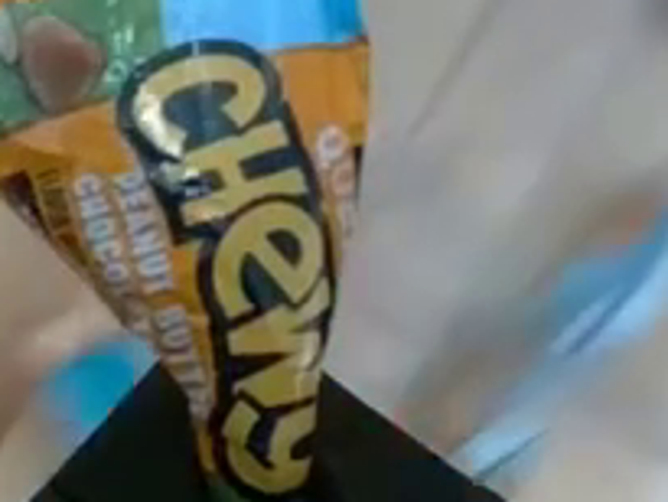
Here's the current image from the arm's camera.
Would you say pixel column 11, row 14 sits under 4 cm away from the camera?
Nope

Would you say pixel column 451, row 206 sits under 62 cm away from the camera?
Yep

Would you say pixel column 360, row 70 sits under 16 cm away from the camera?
Yep

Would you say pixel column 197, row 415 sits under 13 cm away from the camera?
Yep

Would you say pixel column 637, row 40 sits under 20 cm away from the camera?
Nope

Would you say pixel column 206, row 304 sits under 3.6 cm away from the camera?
Nope

